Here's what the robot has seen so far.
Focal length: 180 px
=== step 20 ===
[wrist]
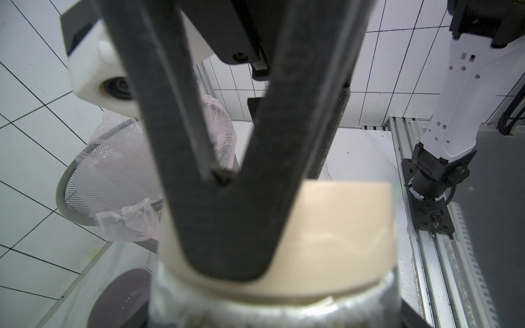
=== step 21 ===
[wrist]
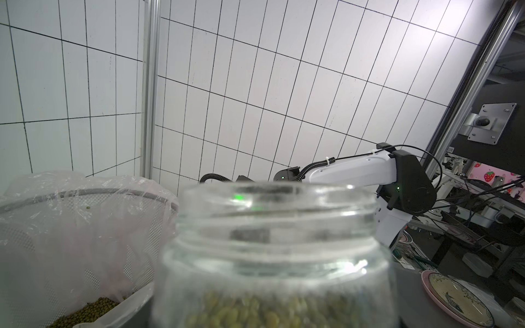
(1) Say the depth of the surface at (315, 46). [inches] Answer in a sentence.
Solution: The camera is 22.3 inches from the surface at (315, 46).
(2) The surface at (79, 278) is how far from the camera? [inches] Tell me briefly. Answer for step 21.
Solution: About 11.9 inches from the camera.
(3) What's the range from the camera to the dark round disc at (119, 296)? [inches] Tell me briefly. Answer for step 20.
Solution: 14.2 inches.
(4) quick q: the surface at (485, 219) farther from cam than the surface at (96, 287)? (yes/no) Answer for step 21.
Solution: yes
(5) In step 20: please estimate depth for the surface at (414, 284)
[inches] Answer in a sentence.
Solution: I'd estimate 13.1 inches.
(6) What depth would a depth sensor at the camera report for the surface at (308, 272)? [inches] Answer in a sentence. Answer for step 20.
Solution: I'd estimate 2.2 inches.
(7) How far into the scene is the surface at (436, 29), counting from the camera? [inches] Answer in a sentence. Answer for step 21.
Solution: It's about 21.0 inches away.
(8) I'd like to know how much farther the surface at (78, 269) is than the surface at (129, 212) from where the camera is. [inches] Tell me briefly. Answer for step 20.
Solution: Roughly 10.4 inches farther from the camera.
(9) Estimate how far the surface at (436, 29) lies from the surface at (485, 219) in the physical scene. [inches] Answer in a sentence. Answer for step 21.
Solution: They're about 22.5 inches apart.
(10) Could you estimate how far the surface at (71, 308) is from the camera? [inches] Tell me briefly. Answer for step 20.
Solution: Somewhere near 15.3 inches.
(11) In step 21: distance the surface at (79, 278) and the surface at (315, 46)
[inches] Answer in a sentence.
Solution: The distance is about 28.9 inches.
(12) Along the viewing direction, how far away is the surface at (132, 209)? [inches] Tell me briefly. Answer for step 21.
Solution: 12.1 inches or so.
